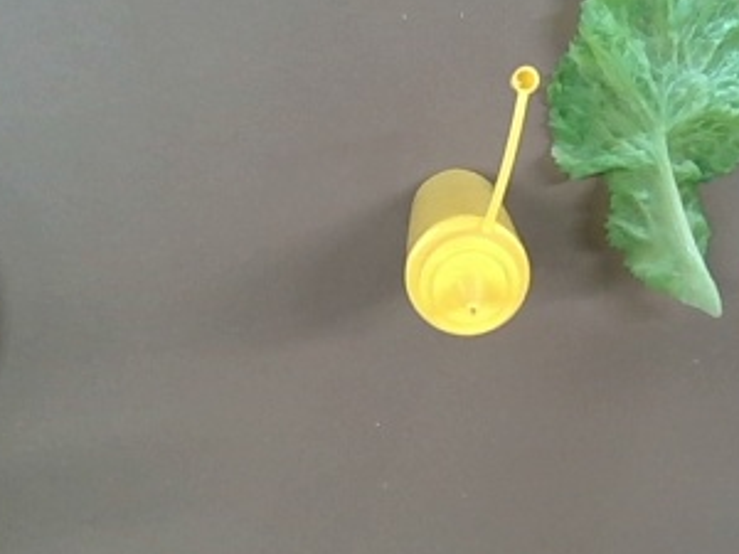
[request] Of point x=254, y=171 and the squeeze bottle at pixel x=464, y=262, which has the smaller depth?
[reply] squeeze bottle at pixel x=464, y=262
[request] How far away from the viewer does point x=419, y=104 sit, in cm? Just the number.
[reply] 48.4
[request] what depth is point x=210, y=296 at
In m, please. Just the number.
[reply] 0.514
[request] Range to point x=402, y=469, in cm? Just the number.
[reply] 53.1
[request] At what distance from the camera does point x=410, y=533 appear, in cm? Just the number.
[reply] 54.0
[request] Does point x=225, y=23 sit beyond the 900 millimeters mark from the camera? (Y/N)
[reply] N
